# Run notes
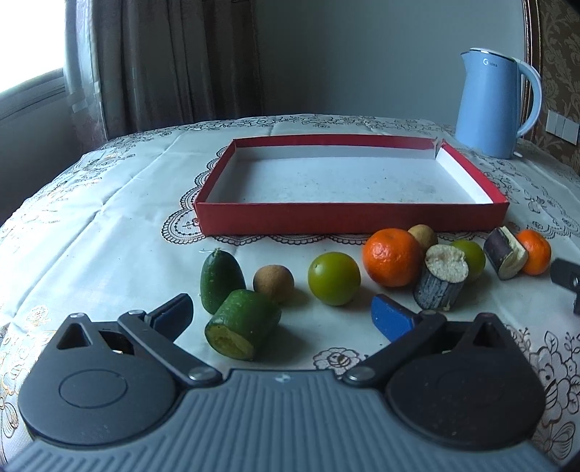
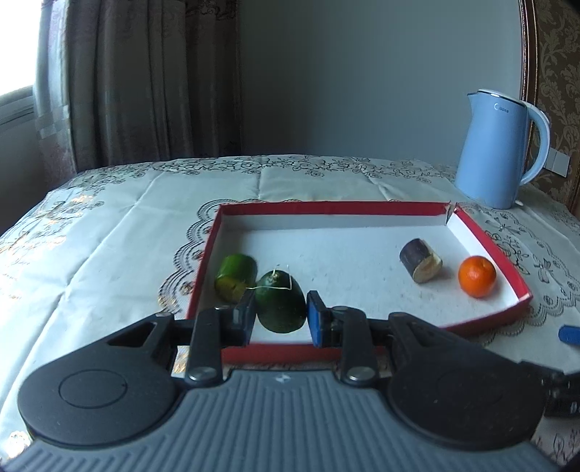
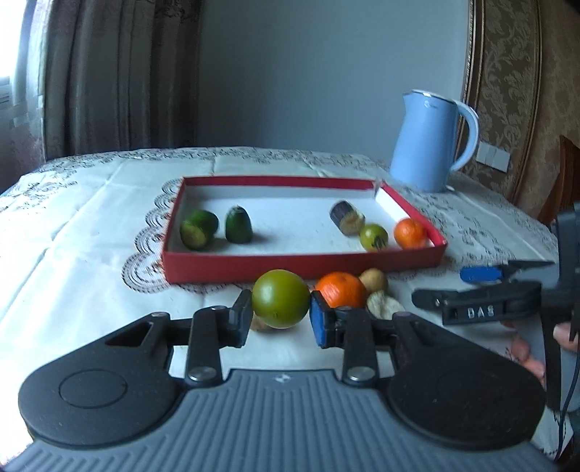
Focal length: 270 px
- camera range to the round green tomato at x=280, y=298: 134 millimetres.
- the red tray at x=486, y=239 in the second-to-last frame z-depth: 258 millimetres.
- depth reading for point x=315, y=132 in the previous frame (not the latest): 1140 millimetres.
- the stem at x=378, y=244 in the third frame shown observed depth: 290 millimetres.
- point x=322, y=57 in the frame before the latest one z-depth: 967 millimetres.
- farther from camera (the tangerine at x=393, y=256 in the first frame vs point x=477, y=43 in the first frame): Point x=477, y=43 in the first frame.
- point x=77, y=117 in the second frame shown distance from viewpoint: 505 millimetres.
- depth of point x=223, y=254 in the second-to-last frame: 279 millimetres.
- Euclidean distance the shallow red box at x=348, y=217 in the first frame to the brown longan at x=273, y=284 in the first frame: 90 millimetres.
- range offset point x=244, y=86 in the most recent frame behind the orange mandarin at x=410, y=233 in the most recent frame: 825 millimetres.
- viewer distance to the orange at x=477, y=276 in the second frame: 213 millimetres.
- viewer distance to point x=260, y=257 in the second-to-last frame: 278 millimetres.
